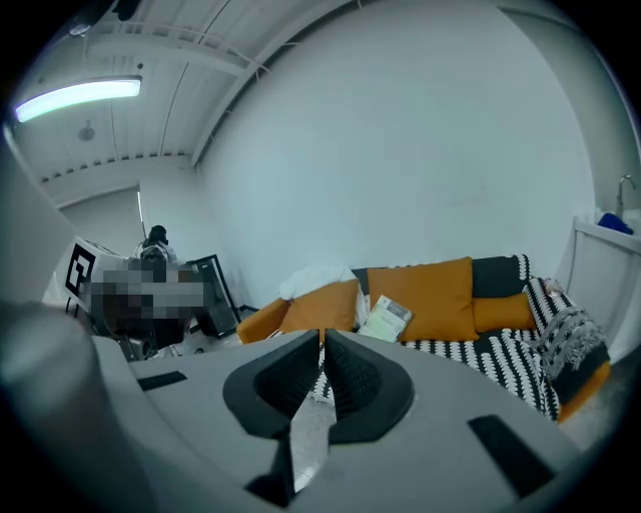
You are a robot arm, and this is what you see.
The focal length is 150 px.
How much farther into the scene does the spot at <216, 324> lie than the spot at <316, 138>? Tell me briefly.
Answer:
Around 0.706 metres, I think.
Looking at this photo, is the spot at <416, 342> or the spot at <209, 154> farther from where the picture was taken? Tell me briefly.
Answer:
My answer is the spot at <209, 154>.
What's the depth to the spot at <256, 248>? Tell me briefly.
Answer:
About 1.600 metres.
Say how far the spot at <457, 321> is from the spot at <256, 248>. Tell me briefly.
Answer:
1.739 metres
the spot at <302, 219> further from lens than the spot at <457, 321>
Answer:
Yep
